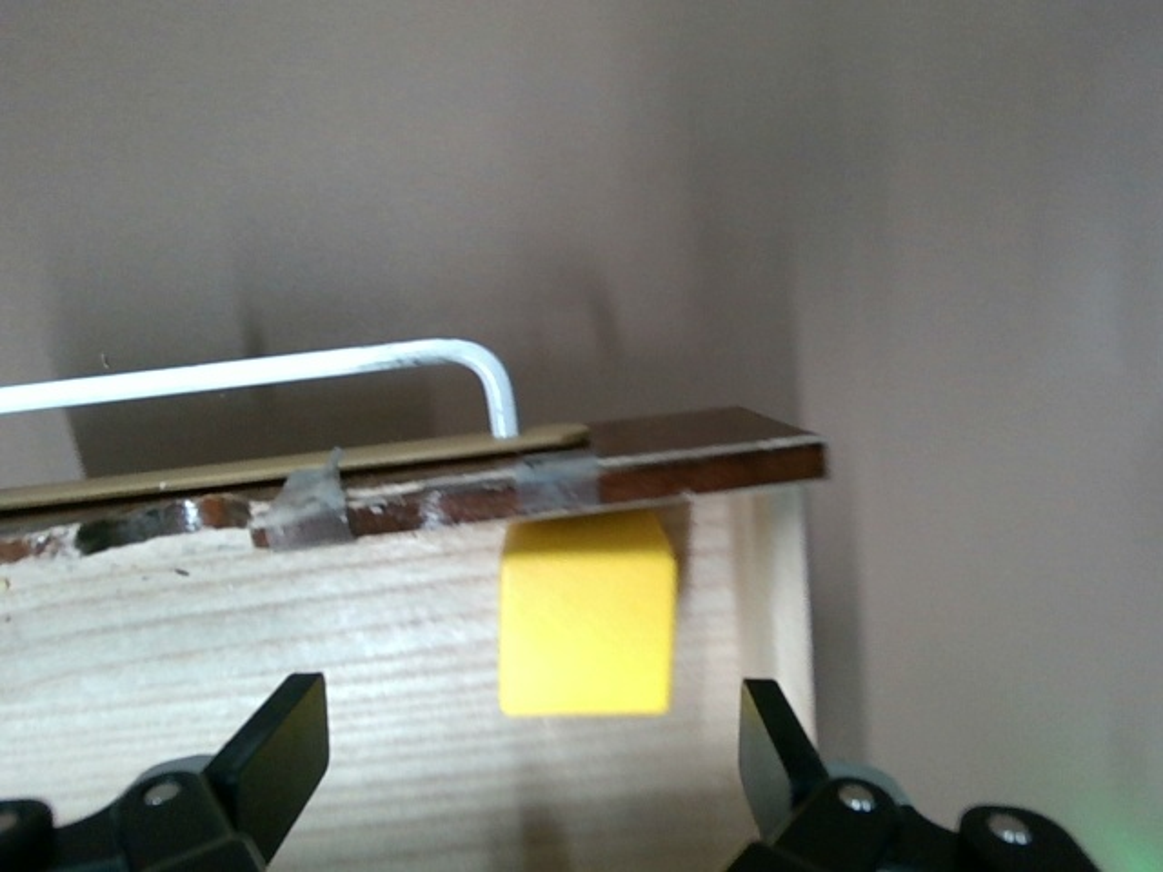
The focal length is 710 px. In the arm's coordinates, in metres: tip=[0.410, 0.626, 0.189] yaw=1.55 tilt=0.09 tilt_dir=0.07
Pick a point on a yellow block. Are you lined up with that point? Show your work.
Yellow block: pixel (587, 582)
Going straight down, the gripper lands at: (545, 628)
Offset right in the image ≈ 0.012 m
Offset up in the image ≈ 0.014 m
Image right, in the arm's axes = (cos(yaw), sin(yaw)) = (cos(1.55), sin(1.55)) = (0.021, 1.000)
Image up, in the arm's axes = (-sin(yaw), cos(yaw)) = (-1.000, 0.021)
Move = offset right · image right + offset up · image up = 0.012 · (0.021, 1.000) + 0.014 · (-1.000, 0.021) = (-0.014, 0.012) m
Target = tip + move = (0.410, 0.626) + (-0.014, 0.012) = (0.396, 0.638) m
Distance to move = √((-0.014)² + 0.012²) = 0.018 m
Lined up (within 0.02 m)? 0.018 < 0.02, so yes
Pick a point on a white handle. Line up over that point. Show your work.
White handle: pixel (397, 355)
Going straight down, the gripper lands at: (545, 628)
Offset right in the image ≈ -0.041 m
Offset up in the image ≈ 0.075 m
Image right, in the arm's axes = (cos(yaw), sin(yaw)) = (cos(1.55), sin(1.55)) = (0.021, 1.000)
Image up, in the arm's axes = (-sin(yaw), cos(yaw)) = (-1.000, 0.021)
Move = offset right · image right + offset up · image up = -0.041 · (0.021, 1.000) + 0.075 · (-1.000, 0.021) = (-0.076, -0.039) m
Target = tip + move = (0.410, 0.626) + (-0.076, -0.039) = (0.334, 0.587) m
Distance to move = √((-0.076)² + (-0.039)²) = 0.085 m
Lined up before moving (within 0.02 m)? 0.085 ≥ 0.02, so no
